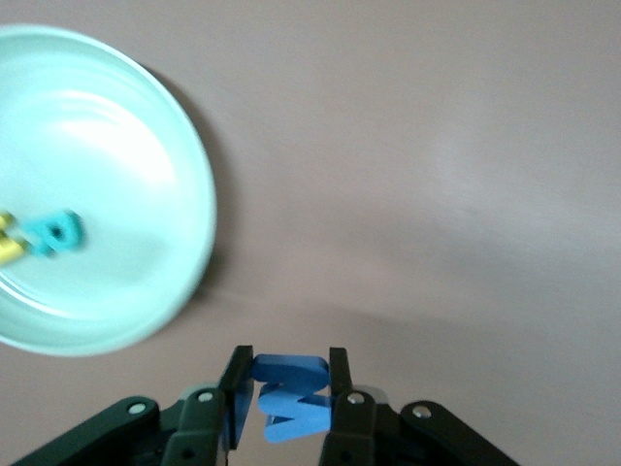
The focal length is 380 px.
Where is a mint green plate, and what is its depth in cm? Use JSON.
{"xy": [98, 143], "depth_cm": 24.5}
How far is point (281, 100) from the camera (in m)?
0.245
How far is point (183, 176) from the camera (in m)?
0.241
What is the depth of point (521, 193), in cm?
25.8
